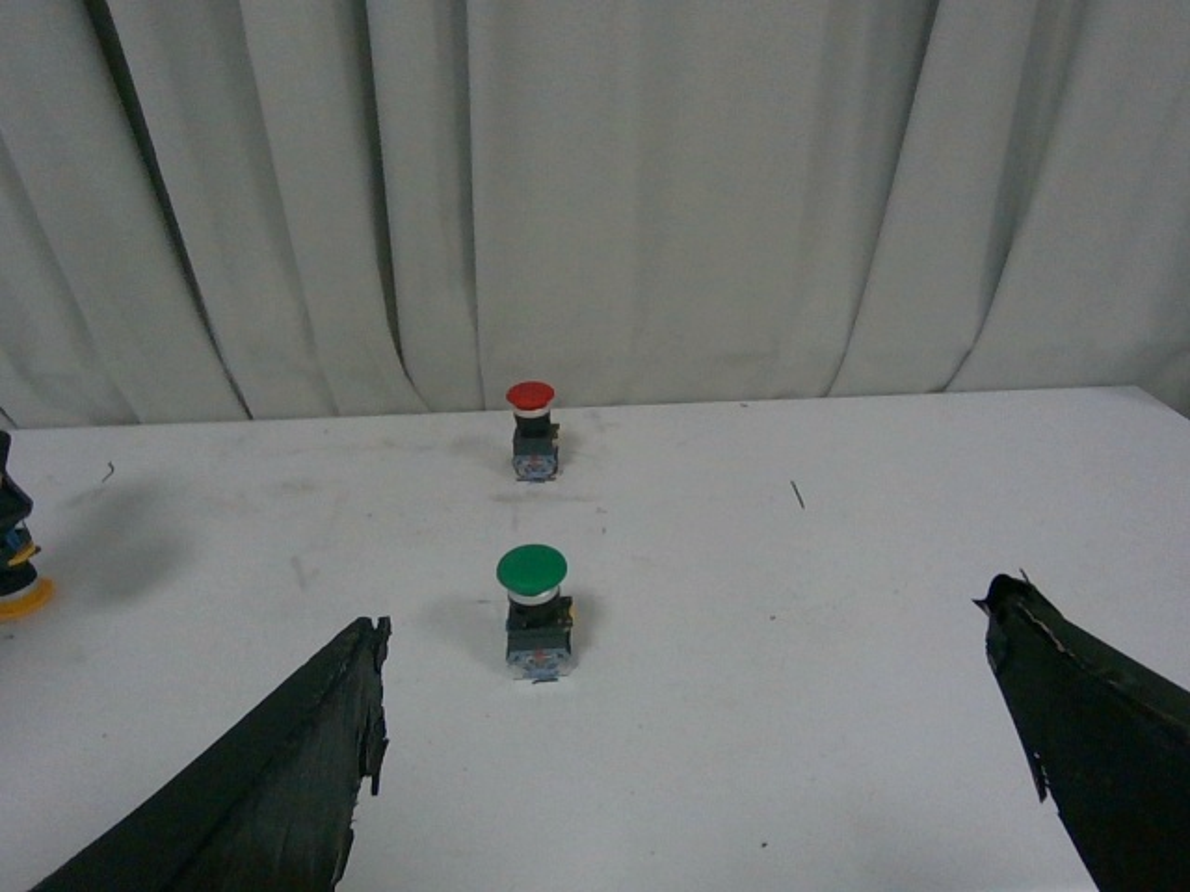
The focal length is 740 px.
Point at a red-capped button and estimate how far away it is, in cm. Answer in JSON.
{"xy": [530, 394], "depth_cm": 58.4}
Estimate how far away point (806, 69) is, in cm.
54.3
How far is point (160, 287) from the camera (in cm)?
62.9
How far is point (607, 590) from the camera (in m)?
0.500
